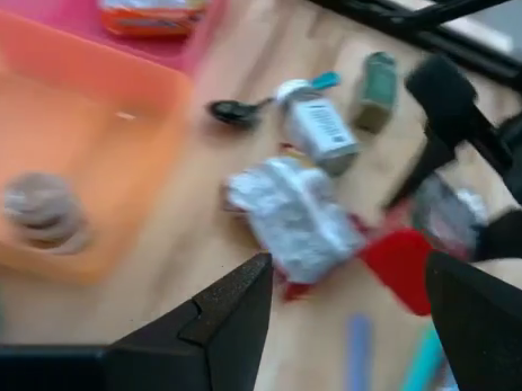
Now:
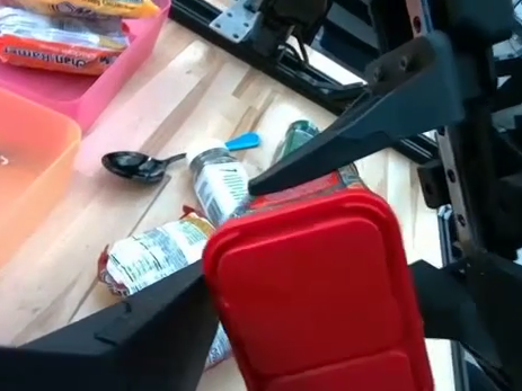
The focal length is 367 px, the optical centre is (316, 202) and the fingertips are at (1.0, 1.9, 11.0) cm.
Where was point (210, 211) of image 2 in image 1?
[305, 145]
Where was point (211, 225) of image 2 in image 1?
[308, 157]
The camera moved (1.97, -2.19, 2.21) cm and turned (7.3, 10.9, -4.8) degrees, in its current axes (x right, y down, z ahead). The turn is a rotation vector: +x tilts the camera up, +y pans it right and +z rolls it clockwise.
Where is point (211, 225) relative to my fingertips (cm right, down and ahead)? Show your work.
Match in image 1: (308, 157)
Lens distortion: small
With the camera's turn undone = (308, 157) rotated by (-7.3, -10.9, 4.8) degrees = (239, 200)
Parallax in x = 239 - 211 = 28 px
Pixels from centre = 239 - 316 = -77 px
Depth = (focal length * move right - pixels from centre * move ahead) / parallax = (367 * 1.97 - (-77) * 2.21) / 28 = (722.99 - (-170.17)) / 28 = 893.16 / 28 = 31.9 cm
Right of the camera = (x - centre x) * depth / focal length = (211 - 316) * 31.9 / 367 = -9.1 cm
Down from the camera = (y - centre y) * depth / focal length = (225 - 202) * 31.9 / 367 = 2.0 cm
From the fingertips = (right, down, depth) - fingertips = (-9.1, 2.0, 31.9) - (1.0, 1.9, 11.0) = (-10.1, 0.1, 20.9) cm
Between the fingers? no
